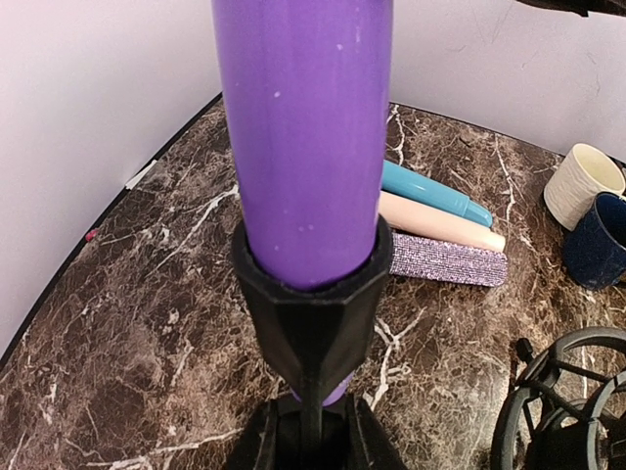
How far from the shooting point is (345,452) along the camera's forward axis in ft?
0.258

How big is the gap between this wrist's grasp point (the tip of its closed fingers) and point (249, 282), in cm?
5.1

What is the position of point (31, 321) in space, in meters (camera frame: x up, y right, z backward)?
(-0.101, -0.325, -0.299)

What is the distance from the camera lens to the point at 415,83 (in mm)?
551

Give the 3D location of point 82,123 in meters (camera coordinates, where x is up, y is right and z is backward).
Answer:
(0.139, -0.275, -0.337)

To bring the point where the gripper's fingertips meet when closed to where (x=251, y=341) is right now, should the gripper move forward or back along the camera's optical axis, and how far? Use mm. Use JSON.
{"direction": "forward", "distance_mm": 195}

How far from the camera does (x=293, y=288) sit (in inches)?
2.78

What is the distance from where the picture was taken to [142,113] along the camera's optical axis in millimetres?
429

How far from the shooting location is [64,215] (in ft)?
1.143

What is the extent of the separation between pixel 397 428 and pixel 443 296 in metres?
0.136

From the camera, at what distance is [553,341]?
0.267 meters

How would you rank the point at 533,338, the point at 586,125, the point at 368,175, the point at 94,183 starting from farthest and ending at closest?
1. the point at 586,125
2. the point at 94,183
3. the point at 533,338
4. the point at 368,175

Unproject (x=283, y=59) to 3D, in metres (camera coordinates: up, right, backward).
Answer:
(0.027, -0.003, -0.046)

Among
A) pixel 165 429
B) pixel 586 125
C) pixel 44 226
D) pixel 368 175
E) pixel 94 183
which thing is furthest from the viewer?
pixel 586 125

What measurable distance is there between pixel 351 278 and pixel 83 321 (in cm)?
34.4

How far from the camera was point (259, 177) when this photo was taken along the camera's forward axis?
60 mm

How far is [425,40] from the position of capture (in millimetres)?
481

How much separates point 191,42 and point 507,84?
0.543 m

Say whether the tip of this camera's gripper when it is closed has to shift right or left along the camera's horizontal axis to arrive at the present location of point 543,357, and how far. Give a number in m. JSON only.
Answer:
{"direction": "right", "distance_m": 0.086}

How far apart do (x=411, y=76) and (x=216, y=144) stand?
1.204 feet

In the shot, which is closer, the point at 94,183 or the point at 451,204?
the point at 451,204

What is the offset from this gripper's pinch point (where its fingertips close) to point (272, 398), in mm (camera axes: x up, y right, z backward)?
(-80, -29, -164)

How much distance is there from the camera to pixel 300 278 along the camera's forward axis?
69 mm

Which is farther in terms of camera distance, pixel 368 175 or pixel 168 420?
pixel 168 420

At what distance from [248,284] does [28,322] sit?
0.402m

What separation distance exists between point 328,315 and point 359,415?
0.112ft
